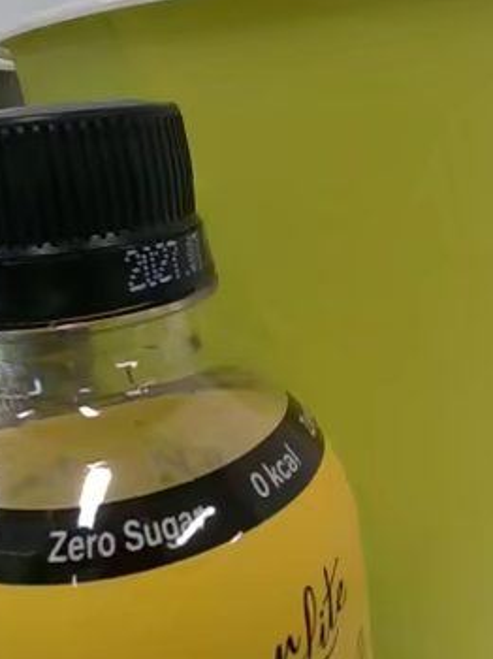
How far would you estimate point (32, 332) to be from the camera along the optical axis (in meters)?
0.080

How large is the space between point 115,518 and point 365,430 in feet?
0.398

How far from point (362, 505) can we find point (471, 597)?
49mm

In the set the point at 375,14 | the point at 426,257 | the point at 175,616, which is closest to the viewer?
the point at 175,616

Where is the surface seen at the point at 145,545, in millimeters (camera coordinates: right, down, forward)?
(-10, 22, 75)

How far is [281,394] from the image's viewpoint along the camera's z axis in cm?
10.0

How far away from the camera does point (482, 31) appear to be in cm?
14.9

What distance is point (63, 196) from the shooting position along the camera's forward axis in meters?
0.076

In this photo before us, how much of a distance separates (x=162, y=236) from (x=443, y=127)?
9.5 centimetres

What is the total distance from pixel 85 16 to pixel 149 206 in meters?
0.100

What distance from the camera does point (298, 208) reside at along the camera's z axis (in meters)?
0.165

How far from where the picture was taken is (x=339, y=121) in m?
0.155

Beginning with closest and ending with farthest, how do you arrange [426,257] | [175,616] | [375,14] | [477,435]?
[175,616]
[375,14]
[426,257]
[477,435]

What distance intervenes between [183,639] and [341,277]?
111mm

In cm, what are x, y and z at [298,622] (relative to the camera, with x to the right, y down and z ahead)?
(0.6, 3.2, 8.0)

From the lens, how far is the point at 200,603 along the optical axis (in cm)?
7.4

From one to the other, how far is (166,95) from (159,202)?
8.7cm

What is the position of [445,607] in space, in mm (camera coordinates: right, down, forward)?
(58, 82, 211)

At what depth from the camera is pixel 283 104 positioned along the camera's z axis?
15.5 cm

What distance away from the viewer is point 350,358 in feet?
0.591

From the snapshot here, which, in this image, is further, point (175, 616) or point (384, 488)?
point (384, 488)

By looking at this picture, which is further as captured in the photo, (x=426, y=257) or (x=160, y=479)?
(x=426, y=257)
